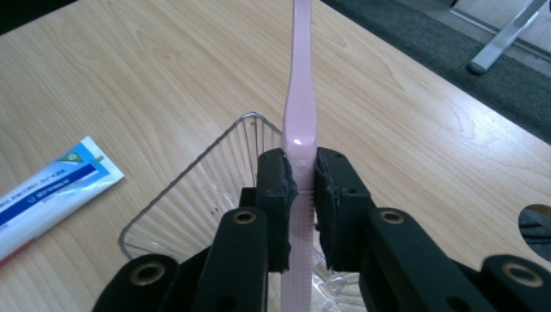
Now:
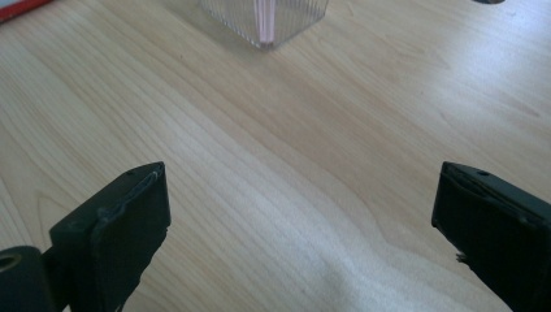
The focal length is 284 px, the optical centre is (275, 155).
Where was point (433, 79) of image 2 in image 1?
out of view
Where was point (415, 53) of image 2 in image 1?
out of view
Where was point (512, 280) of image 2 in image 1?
on the gripper
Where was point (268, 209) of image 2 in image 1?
out of view
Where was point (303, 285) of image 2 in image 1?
out of view
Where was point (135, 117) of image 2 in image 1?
out of view
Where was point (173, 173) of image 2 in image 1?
out of view
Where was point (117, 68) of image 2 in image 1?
out of view
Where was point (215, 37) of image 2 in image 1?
out of view
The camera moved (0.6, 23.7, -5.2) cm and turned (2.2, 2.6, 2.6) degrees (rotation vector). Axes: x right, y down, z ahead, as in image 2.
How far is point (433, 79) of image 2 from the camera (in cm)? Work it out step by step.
In image 1: out of view, so can't triangulate
Depth by eye ≈ 23.0 cm
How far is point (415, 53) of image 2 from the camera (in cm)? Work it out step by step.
In image 1: out of view, so can't triangulate
Depth by eye ≈ 24.4 cm
